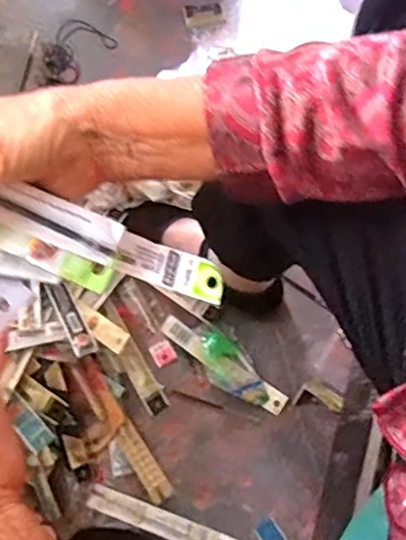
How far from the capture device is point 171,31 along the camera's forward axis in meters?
0.906

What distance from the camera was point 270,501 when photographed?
0.724 metres

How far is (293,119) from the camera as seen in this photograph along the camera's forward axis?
0.968ft

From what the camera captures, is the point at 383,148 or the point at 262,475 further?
the point at 262,475

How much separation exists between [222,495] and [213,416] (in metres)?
0.085

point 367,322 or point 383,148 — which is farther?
point 367,322

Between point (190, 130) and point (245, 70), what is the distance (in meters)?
0.042

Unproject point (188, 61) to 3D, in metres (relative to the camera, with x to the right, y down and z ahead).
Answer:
(-0.023, -0.327, 0.892)

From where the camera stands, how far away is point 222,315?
77.2cm

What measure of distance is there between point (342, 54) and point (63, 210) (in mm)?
169

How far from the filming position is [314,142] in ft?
0.996

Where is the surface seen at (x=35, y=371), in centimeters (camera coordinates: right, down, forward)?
(-19.5, 11.6, 69.4)

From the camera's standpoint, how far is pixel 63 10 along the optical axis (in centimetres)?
89.6

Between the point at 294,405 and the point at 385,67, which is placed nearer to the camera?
the point at 385,67

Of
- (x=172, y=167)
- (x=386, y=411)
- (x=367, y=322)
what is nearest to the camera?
(x=172, y=167)

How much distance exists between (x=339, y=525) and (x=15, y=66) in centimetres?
75.3

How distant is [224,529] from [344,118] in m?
0.555

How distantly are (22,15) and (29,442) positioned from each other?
2.158 ft

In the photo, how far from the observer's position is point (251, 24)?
2.943 feet

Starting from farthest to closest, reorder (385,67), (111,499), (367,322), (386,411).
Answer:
(111,499)
(367,322)
(386,411)
(385,67)

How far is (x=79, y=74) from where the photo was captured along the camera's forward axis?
2.866 ft

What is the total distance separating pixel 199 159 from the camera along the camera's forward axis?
1.032 ft

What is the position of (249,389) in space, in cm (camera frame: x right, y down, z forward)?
(5.6, 14.4, 74.5)
